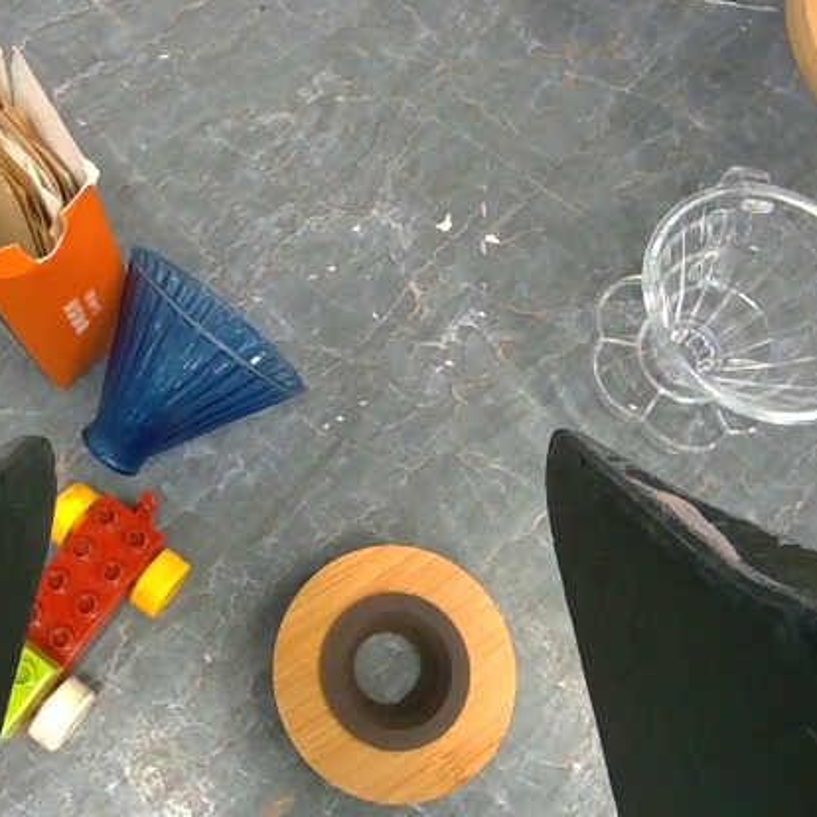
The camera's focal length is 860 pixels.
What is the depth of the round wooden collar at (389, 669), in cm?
33.8
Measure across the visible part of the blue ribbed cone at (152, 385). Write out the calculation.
Real size ≈ 9.2 cm
Endpoints: (89, 448), (232, 306)
Apparent size = sqrt((232 - 89)^2 + (448 - 306)^2) = 202 px
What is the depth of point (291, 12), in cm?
48.1
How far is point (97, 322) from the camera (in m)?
0.363
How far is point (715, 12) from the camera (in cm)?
49.9
